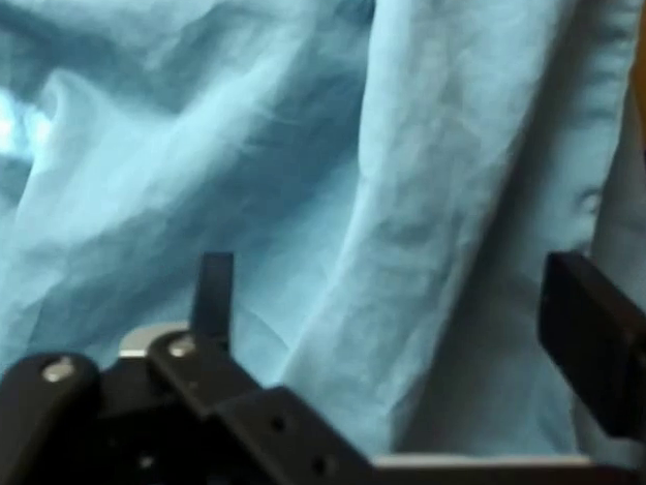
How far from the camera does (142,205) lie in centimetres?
18.7

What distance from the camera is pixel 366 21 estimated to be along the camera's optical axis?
0.190 m

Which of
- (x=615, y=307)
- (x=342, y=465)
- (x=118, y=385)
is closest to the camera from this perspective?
(x=342, y=465)

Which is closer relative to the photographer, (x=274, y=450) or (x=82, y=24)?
(x=274, y=450)

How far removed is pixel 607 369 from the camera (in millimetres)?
142

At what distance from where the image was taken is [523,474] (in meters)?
0.099

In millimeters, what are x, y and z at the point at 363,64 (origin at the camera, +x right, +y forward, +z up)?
(10, 191, 45)

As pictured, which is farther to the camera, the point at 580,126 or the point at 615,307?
the point at 580,126

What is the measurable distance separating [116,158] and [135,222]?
1.9 centimetres

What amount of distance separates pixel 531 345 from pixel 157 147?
0.109 metres

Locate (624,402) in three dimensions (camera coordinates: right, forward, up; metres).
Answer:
(0.052, 0.139, -0.027)

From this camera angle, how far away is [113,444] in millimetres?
113

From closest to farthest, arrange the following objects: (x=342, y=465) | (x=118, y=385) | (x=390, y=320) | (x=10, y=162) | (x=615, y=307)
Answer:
(x=342, y=465) → (x=118, y=385) → (x=615, y=307) → (x=390, y=320) → (x=10, y=162)

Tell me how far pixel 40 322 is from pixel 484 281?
11.4 centimetres

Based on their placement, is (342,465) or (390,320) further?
(390,320)

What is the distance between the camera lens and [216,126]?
0.188 metres

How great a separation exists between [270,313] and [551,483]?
10.7cm

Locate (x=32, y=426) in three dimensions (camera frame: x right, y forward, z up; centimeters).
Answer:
(-3.9, 9.9, -2.4)

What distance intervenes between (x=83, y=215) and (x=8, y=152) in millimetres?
38

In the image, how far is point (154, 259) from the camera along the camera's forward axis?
0.633 feet

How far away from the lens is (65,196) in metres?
0.192

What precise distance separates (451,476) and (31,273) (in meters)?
0.130

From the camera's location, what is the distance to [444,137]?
0.577 ft
